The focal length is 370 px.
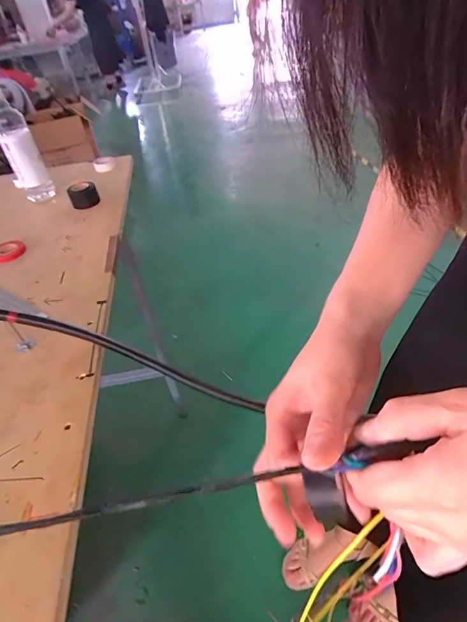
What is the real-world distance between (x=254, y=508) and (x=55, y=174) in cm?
108.1

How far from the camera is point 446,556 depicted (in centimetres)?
19.9

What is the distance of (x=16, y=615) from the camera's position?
0.934 ft

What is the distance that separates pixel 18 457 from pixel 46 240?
1.587 feet

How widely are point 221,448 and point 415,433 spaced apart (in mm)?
1097

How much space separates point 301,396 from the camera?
0.849 ft

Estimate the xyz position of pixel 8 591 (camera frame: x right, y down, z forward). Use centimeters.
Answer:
(-18.0, 22.5, 29.7)

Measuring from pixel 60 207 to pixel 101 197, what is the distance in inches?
5.86

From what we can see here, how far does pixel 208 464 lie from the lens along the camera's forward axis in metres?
1.19

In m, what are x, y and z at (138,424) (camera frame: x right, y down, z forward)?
(-0.326, 0.389, 1.265)

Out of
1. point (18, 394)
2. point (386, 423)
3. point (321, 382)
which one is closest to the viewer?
point (386, 423)

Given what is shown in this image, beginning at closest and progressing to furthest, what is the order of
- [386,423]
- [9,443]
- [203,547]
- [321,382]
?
1. [386,423]
2. [321,382]
3. [9,443]
4. [203,547]

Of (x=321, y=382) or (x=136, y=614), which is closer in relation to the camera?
(x=321, y=382)

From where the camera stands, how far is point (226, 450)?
3.971 ft

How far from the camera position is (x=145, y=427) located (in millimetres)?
1270

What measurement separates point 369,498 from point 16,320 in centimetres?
43.4

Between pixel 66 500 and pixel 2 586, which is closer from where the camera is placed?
pixel 2 586

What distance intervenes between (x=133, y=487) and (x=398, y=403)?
116.1 cm

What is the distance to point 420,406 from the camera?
7.75 inches

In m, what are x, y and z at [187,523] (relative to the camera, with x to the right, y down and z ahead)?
(-0.132, 0.618, 1.075)

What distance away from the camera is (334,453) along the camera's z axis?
204 millimetres

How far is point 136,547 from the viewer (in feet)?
3.34

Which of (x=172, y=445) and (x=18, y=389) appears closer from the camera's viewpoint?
(x=18, y=389)
